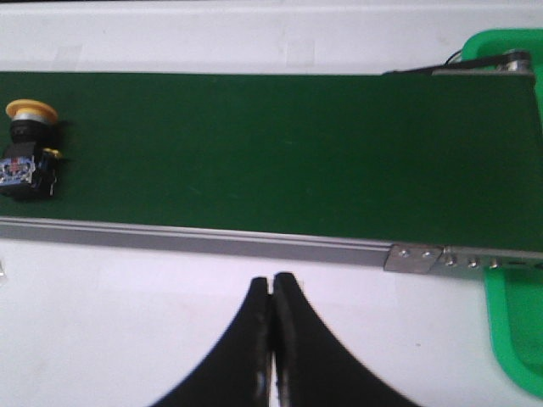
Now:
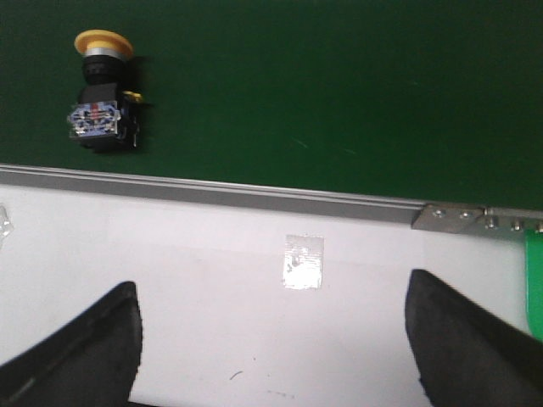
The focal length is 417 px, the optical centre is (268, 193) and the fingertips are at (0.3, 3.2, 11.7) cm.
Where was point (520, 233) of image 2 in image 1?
[479, 271]
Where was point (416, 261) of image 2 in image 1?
[390, 301]
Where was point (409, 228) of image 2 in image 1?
[382, 270]
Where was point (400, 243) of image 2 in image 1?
[376, 285]
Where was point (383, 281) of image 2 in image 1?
[364, 321]
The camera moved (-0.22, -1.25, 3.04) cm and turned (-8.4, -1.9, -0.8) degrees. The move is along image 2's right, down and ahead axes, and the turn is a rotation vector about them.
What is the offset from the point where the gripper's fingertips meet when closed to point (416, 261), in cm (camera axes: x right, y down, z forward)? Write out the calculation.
In image 1: (390, 301)
Lens distortion: small
Without the rotation = (390, 301) rotated by (8.4, 1.9, 0.8) degrees = (401, 240)
Shift in y = 240 − 261 = -21 px
Pixels from centre = 240 − 193 = 47 px
Depth = (focal length × move down − pixels from centre × move ahead) / shift = (417 × (-1.25) − 47 × 3.04) / (-21) = (-521.25 − 142.88) / (-21) = -664.13 / (-21) = 31.6 cm
Right of the camera = (x − centre x) × depth / focal length = (416 − 268) × 31.6 / 417 = 11.2 cm
Down from the camera = (y − centre y) × depth / focal length = (261 − 193) × 31.6 / 417 = 5.2 cm
From the fingertips = (right, down, depth) − fingertips = (11.2, 5.2, 31.6) − (0.3, 3.2, 11.7) = (10.9, 2.0, 19.9) cm
Between the fingers? no
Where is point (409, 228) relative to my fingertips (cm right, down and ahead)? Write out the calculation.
In image 1: (382, 270)
Lens distortion: small
Without the rotation = (382, 270) rotated by (8.4, 1.9, 0.8) degrees = (394, 210)
Shift in y = 210 − 228 = -18 px
Pixels from centre = 210 − 193 = 17 px
Depth = (focal length × move down − pixels from centre × move ahead) / shift = (417 × (-1.25) − 17 × 3.04) / (-18) = (-521.25 − 51.68) / (-18) = -572.93 / (-18) = 31.8 cm
Right of the camera = (x − centre x) × depth / focal length = (409 − 268) × 31.8 / 417 = 10.8 cm
Down from the camera = (y − centre y) × depth / focal length = (228 − 193) × 31.8 / 417 = 2.7 cm
From the fingertips = (right, down, depth) − fingertips = (10.8, 2.7, 31.8) − (0.3, 3.2, 11.7) = (10.5, -0.5, 20.1) cm
Between the fingers? no
